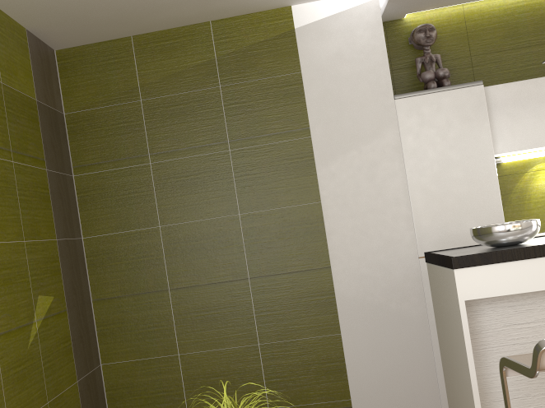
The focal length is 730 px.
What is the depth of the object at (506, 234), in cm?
347.9
